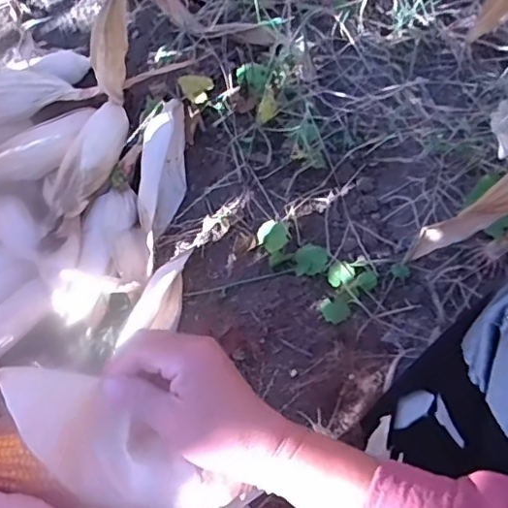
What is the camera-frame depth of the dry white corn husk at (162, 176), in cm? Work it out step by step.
Opposite edges: (164, 102), (149, 276)
True span across the view ≈ 25.7 cm
Apparent span = √((164 − 149)² + (276 − 102)²) = 175 px
Focal length ≈ 550 px
Distance from the camera = focal length × true span ÷ apparent span = 550 × 25.7 ÷ 175 = 80.8 cm
